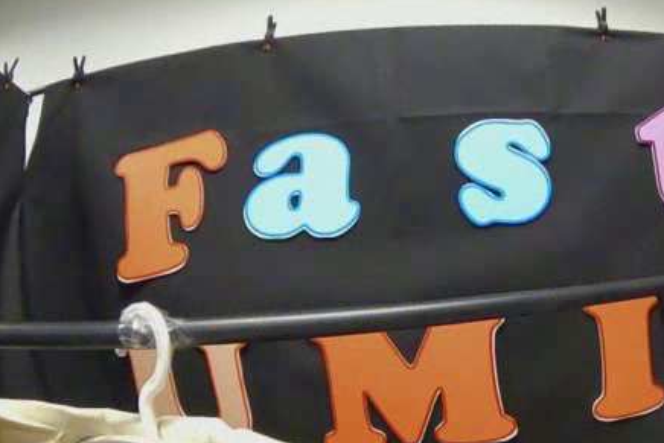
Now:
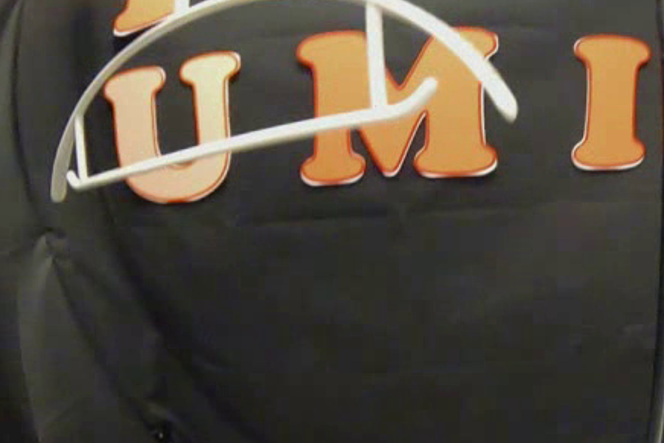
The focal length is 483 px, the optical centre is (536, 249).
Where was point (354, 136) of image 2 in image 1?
[372, 414]
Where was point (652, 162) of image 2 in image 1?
out of view
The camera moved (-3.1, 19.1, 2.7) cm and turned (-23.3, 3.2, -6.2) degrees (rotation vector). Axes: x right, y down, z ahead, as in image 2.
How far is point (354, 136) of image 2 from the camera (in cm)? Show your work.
Same point in image 1: (372, 414)
Lens distortion: too large to triangulate
Depth by eye ≈ 82.7 cm
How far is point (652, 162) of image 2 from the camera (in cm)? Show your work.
Same point in image 1: out of view, so can't triangulate
Depth by eye ≈ 100.2 cm
